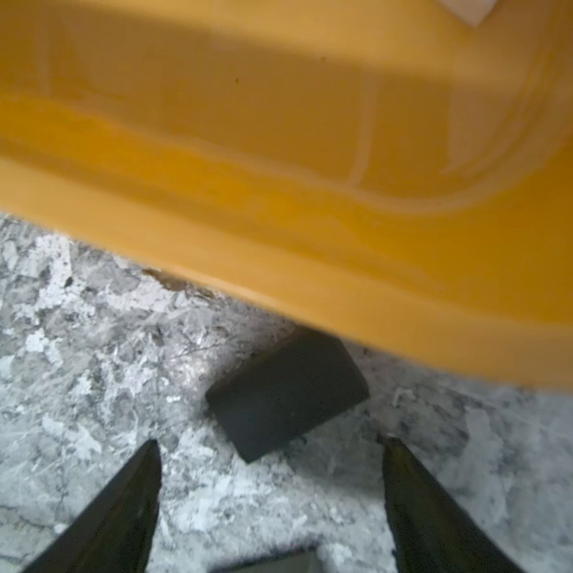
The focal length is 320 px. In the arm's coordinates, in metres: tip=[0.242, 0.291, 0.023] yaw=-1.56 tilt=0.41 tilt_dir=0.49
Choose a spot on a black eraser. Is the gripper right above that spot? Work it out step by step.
Black eraser: pixel (285, 391)
Going straight down, the gripper lands at: (277, 454)
Gap right in the image ≈ 0.002 m
Gap up in the image ≈ 0.020 m
Image right, in the arm's axes = (cos(yaw), sin(yaw)) = (cos(-1.56), sin(-1.56)) = (0.011, -1.000)
Image up, in the arm's axes = (-sin(yaw), cos(yaw)) = (1.000, 0.011)
Move = gap right × image right + gap up × image up = 0.002 × (0.011, -1.000) + 0.020 × (1.000, 0.011) = (0.020, -0.002) m
Target = tip + move = (0.242, 0.291) + (0.020, -0.002) = (0.262, 0.289) m
Distance to move = √(0.020² + (-0.002)²) = 0.02010 m
Lined up (within 0.02 m)? 0.02010 ≥ 0.02, so no
